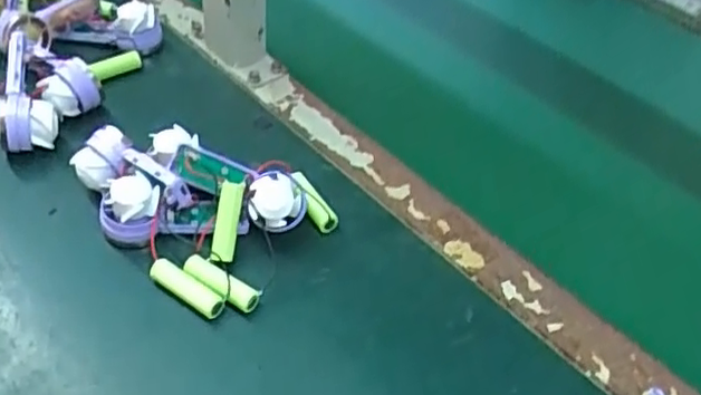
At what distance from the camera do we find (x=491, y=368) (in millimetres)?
415

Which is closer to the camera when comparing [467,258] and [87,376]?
[87,376]

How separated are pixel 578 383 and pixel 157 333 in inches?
9.80

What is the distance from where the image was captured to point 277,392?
39.6cm

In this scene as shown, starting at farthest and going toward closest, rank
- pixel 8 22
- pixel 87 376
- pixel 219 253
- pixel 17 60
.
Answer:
1. pixel 8 22
2. pixel 17 60
3. pixel 219 253
4. pixel 87 376

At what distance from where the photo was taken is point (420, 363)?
1.346ft

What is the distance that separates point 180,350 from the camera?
0.42m

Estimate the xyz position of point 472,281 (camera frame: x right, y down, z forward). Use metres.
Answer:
(0.079, 0.055, 0.467)

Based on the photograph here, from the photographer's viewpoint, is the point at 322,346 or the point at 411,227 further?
the point at 411,227

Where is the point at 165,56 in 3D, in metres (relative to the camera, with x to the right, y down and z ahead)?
(-0.161, -0.123, 0.627)

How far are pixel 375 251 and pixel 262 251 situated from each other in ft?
0.25

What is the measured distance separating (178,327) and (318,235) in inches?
4.33

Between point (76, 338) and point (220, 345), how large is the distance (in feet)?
0.28

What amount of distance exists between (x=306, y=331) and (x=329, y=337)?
1.5 centimetres

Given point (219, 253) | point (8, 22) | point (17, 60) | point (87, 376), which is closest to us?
point (87, 376)

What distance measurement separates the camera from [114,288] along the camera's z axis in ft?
1.48

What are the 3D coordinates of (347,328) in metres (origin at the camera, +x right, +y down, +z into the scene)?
(-0.002, 0.078, 0.426)

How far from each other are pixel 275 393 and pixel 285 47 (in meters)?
0.61

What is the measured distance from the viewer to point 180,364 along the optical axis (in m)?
0.41

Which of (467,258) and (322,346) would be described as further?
(467,258)

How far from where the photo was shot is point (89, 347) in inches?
16.48

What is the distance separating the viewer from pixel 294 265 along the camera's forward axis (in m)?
0.47

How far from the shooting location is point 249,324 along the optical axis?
0.43m
